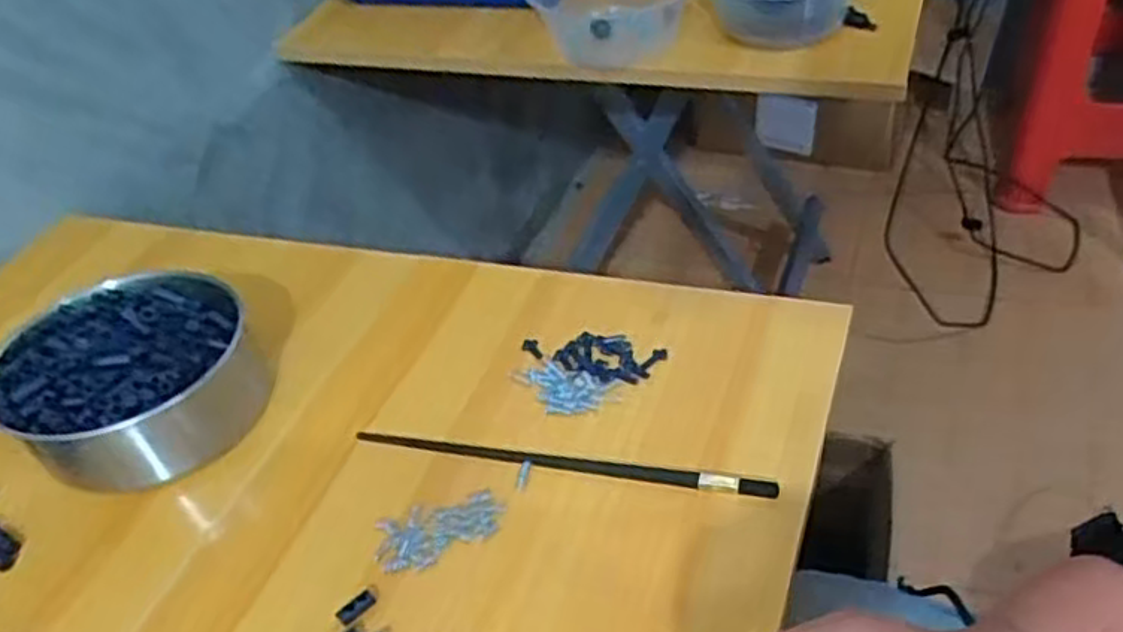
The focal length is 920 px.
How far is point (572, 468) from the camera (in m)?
0.480
